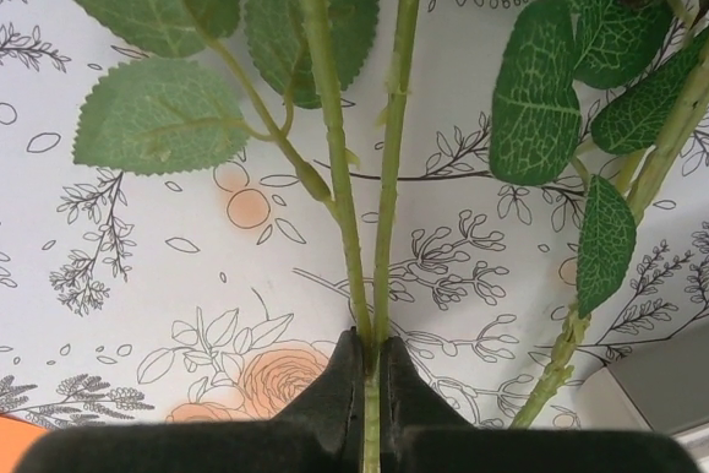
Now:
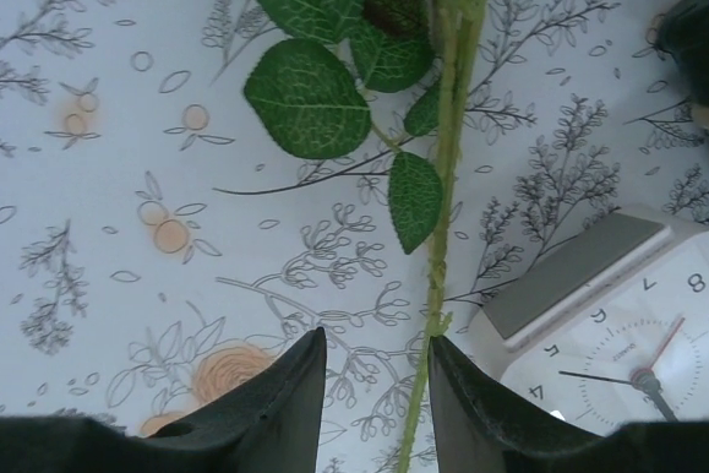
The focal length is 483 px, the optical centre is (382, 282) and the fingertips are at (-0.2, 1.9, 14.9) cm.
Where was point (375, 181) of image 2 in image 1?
[522, 193]
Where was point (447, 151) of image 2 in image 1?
[650, 183]
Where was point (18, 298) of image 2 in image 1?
[51, 244]
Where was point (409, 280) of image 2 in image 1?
[527, 316]
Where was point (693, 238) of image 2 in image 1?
out of view
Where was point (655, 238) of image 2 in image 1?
out of view
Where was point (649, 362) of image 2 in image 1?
out of view
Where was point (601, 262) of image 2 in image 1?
out of view
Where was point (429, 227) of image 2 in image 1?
[612, 286]
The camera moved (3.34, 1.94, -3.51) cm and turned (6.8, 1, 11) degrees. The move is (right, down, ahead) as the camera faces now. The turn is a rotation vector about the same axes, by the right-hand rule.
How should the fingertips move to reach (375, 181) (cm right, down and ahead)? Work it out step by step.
In image 1: (522, 193)
Lens distortion: small
Corrected for the turn = (522, 193) rotated by (-6.8, -1, -11) degrees = (497, 228)
Parallax in x = 497 - 375 = 122 px
Pixels from centre = 497 - 382 = 115 px
Depth = (focal length × move right - pixels from centre × move ahead) / parallax = (483 × 3.34 - 115 × (-3.51)) / 122 = (1613.22 - (-403.65)) / 122 = 2016.87 / 122 = 16.5 cm
Right of the camera = (x - centre x) × depth / focal length = (375 - 382) × 16.5 / 483 = -0.2 cm
Down from the camera = (y - centre y) × depth / focal length = (181 - 282) × 16.5 / 483 = -3.5 cm
Offset = (right, down, depth) - fingertips = (-0.2, -3.5, 16.5) - (-0.2, 1.9, 14.9) = (0.0, -5.4, 1.6) cm
Would closing now pinch that exact spot? no
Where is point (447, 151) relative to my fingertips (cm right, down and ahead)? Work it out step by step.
In image 1: (650, 183)
Lens distortion: small
Corrected for the turn = (650, 183) rotated by (-6.8, -1, -11) degrees = (616, 195)
Parallax in x = 616 - 447 = 169 px
Pixels from centre = 616 - 382 = 234 px
Depth = (focal length × move right - pixels from centre × move ahead) / parallax = (483 × 3.34 - 234 × (-3.51)) / 169 = (1613.22 - (-821.34)) / 169 = 2434.56 / 169 = 14.4 cm
Right of the camera = (x - centre x) × depth / focal length = (447 - 382) × 14.4 / 483 = 1.9 cm
Down from the camera = (y - centre y) × depth / focal length = (151 - 282) × 14.4 / 483 = -3.9 cm
Offset = (right, down, depth) - fingertips = (1.9, -3.9, 14.4) - (-0.2, 1.9, 14.9) = (2.1, -5.8, -0.5) cm
Would closing now pinch that exact spot? no
